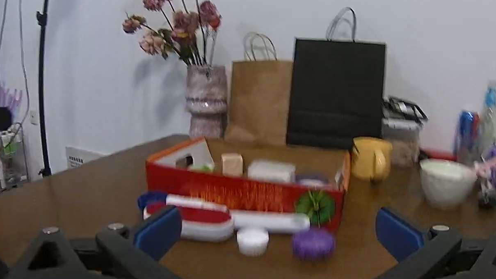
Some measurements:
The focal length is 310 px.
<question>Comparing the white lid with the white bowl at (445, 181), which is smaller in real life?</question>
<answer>white lid</answer>
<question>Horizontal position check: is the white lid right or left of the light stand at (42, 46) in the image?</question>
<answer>right</answer>
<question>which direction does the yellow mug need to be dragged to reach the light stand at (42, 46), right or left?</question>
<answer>left</answer>
